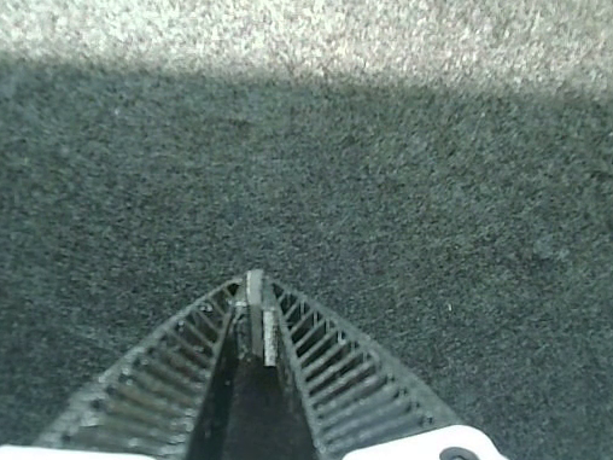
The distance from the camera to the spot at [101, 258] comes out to 5.2 inches.
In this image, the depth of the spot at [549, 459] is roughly 5.3 inches.
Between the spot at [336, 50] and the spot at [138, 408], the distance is 3.5 inches.
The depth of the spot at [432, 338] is 5.2 inches.
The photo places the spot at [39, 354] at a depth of 5.2 inches.
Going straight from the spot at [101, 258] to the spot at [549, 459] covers 4.6 inches.
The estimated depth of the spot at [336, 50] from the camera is 5.1 inches.
